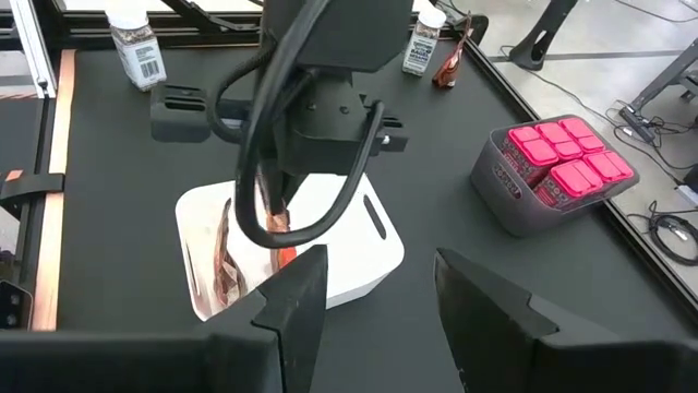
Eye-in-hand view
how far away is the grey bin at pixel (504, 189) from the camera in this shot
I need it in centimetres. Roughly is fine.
47 centimetres

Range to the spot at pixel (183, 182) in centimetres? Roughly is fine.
44 centimetres

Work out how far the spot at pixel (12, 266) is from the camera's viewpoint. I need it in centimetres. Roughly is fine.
33 centimetres

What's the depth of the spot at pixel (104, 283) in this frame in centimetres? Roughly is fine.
35 centimetres

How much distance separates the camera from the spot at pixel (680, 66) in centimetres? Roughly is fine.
221 centimetres

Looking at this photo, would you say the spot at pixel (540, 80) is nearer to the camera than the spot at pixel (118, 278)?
no

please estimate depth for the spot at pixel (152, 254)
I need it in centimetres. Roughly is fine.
38 centimetres

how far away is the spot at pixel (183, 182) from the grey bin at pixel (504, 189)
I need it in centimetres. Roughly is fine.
41 centimetres

